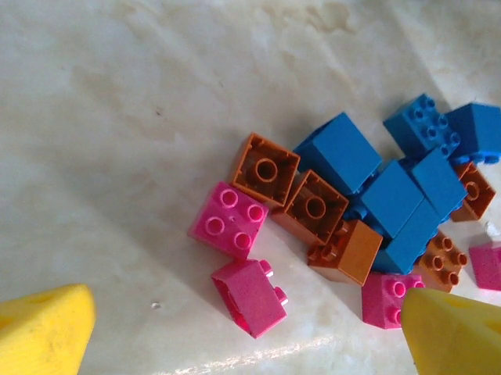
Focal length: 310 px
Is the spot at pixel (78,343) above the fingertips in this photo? No.
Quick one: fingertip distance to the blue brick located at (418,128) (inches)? 7.5 inches in a straight line.
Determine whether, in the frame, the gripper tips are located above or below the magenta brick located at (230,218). In the frame, the gripper tips are below the magenta brick located at (230,218).
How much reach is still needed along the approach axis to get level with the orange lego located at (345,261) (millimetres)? It's 62 millimetres.
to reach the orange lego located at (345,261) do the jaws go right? Yes
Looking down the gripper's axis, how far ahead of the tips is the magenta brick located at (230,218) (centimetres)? It's 6.9 centimetres.
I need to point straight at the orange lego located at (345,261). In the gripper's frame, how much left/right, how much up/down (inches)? You'd move 2.1 inches right and 1.4 inches down.
